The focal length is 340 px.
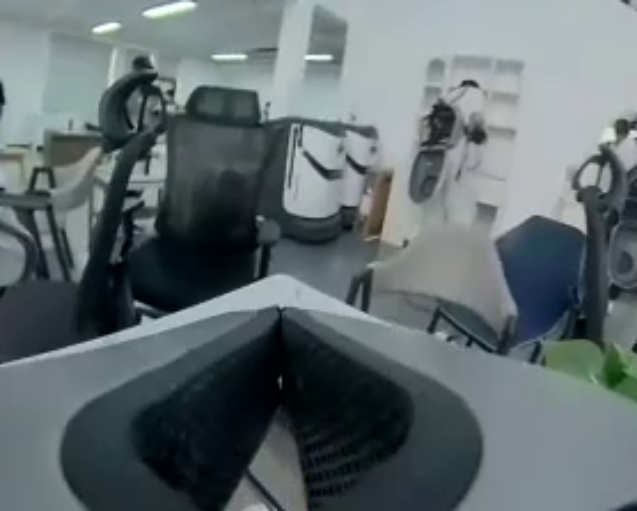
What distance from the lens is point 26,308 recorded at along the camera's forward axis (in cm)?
78.3

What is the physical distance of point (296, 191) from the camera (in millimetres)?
2771

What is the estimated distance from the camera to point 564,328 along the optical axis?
1.025 meters

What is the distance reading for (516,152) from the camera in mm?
2808

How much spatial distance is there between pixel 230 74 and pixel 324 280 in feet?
20.483

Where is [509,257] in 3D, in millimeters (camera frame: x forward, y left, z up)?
(1467, -833, -44)

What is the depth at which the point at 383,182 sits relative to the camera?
3.190 metres

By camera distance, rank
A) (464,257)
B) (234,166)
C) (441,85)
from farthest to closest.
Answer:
(441,85)
(234,166)
(464,257)

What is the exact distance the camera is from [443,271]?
1.221 meters

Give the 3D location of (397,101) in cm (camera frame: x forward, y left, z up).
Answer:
(327.0, -84.5, 153.1)

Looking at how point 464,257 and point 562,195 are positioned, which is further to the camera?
point 562,195

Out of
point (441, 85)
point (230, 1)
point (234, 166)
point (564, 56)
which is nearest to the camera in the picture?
point (234, 166)

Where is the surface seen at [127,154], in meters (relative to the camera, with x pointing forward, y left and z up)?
(0.551, 0.347, 0.167)

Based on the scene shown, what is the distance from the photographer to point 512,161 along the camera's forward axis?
9.329 ft

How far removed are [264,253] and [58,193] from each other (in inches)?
36.85

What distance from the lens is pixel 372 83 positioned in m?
3.372

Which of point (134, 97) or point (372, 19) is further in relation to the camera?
point (372, 19)

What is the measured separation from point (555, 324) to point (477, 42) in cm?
269.4

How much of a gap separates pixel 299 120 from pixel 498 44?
201.9cm

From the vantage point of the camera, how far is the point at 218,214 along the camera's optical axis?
1.455 meters

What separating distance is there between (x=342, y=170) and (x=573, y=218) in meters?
2.031

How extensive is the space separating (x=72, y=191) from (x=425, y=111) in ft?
10.079

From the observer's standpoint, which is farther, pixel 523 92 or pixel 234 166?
pixel 523 92
